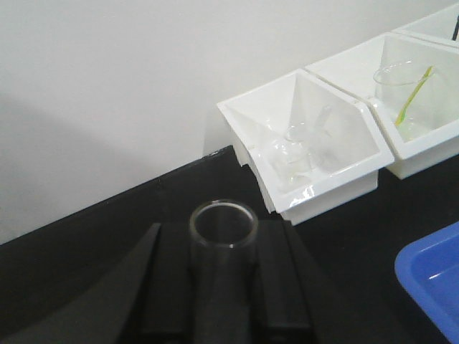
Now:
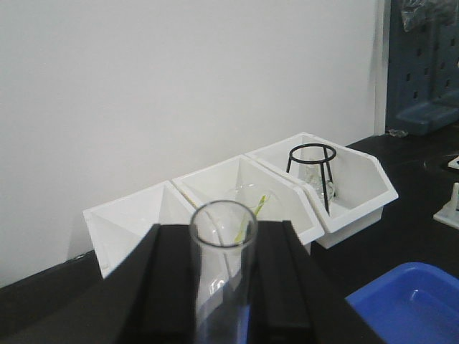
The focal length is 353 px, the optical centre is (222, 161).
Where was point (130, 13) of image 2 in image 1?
out of view
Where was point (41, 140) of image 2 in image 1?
[170, 33]
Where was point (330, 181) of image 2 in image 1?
out of view
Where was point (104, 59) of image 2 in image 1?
out of view
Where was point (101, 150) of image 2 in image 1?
[227, 40]
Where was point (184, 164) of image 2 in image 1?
[315, 52]
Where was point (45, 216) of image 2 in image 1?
[180, 112]
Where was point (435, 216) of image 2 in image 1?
out of view
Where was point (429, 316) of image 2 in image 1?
out of view
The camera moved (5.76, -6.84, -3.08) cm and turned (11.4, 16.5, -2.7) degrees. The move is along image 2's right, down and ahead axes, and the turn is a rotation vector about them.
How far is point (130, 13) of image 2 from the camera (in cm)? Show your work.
In image 1: out of view, so can't triangulate
Depth by eye ≈ 59.2 cm
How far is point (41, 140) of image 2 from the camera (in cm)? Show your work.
In image 1: (170, 33)
Lens distortion: small
Corrected for the turn = (170, 33) rotated by (-11.4, -16.5, 2.7) degrees = (69, 96)
Disparity in y = 96 − 140 = -44 px
Pixels from centre = 96 − 161 = -65 px
Depth = (focal length × move down − pixels from centre × move ahead) ÷ disparity = (353 × (-6.84) − (-65) × (-3.08)) ÷ (-44) = (-2414.52 − 200.2) ÷ (-44) = -2614.72 ÷ (-44) = 59.4 cm
